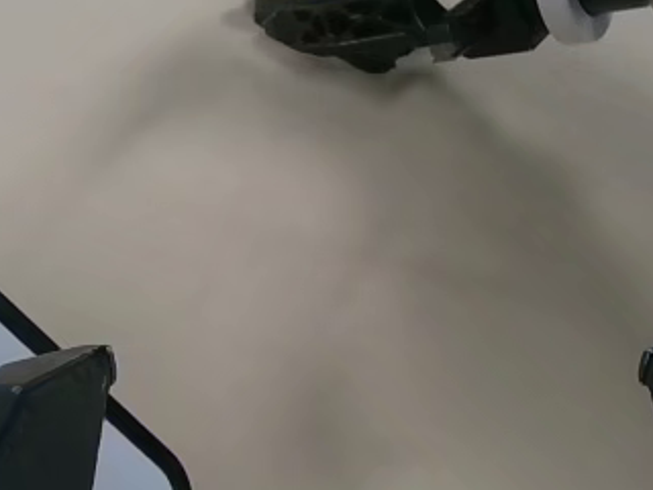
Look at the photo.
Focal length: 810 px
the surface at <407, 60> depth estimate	36.6 cm
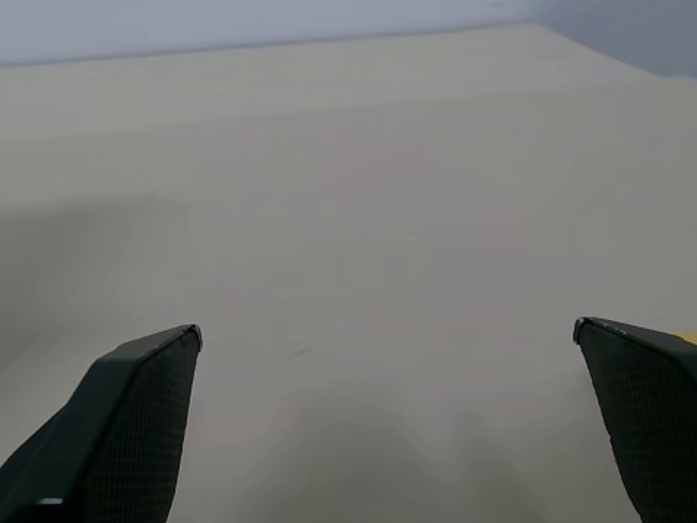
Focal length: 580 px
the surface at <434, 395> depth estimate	17.1 cm
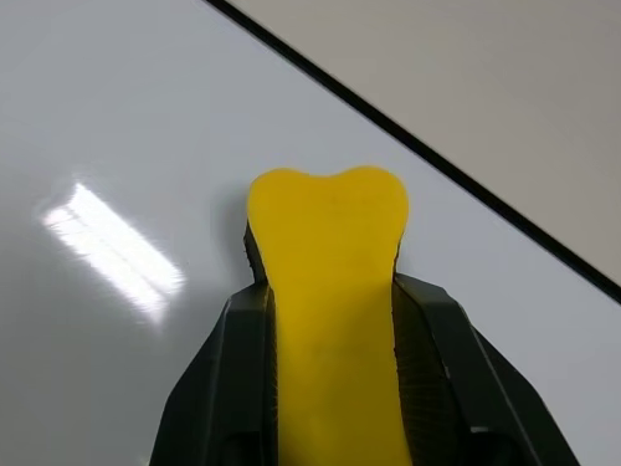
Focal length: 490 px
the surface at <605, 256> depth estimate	12.7 cm
